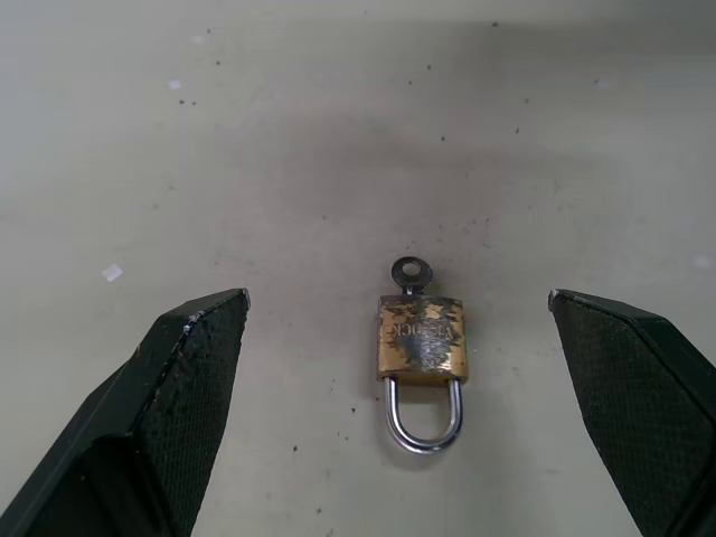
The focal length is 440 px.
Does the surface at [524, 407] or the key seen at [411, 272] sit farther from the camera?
the key seen at [411, 272]
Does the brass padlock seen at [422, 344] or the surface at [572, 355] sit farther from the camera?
the brass padlock seen at [422, 344]
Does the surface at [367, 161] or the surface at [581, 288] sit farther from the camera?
the surface at [367, 161]
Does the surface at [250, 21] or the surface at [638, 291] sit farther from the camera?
the surface at [250, 21]
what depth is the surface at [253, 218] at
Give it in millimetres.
about 142 mm
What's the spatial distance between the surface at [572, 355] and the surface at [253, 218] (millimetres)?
about 99 mm
